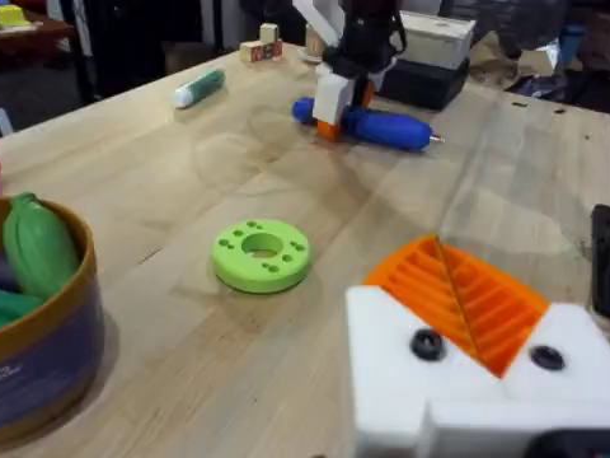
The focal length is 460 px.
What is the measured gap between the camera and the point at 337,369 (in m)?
0.341

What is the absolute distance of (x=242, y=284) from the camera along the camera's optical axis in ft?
1.292

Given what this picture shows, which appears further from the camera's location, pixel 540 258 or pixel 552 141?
pixel 552 141

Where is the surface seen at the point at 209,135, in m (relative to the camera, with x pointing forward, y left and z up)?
(0.651, 0.133, 0.130)

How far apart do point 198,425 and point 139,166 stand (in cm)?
36.1

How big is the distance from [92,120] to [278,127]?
261mm

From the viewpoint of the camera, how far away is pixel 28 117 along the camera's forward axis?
273.2 cm

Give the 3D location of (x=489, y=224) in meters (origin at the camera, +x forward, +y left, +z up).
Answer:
(0.510, -0.207, 0.005)

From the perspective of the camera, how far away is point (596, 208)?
531 mm

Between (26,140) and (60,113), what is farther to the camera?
(60,113)

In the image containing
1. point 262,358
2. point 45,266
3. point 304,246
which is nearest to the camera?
point 45,266

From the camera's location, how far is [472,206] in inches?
21.16

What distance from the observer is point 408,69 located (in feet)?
2.546

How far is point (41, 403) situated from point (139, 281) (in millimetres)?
144

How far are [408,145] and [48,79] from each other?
3.353m

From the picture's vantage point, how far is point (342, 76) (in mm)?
599

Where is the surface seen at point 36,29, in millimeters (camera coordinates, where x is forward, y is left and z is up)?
(1398, 787, 583)

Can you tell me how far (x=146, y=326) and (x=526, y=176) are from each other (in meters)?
0.508

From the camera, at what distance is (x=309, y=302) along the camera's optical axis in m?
0.396

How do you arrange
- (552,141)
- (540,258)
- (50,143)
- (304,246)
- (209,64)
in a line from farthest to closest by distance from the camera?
(209,64)
(552,141)
(50,143)
(540,258)
(304,246)

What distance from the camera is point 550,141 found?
2.315 ft

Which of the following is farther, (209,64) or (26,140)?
(209,64)

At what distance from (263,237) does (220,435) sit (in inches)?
7.46
